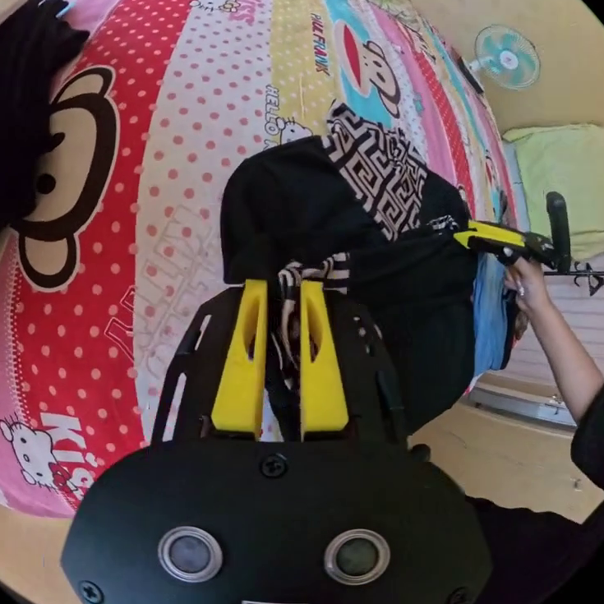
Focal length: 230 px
Q: For this image, determine the depth of the surface at column 408, row 131.
A: 27.4 centimeters
Q: Depth to the surface at column 361, row 405, please.
A: 7.0 centimeters
Q: If I drew a straight line from the surface at column 408, row 131 to the surface at column 361, row 405, how long would it be?
A: 38.3 centimeters
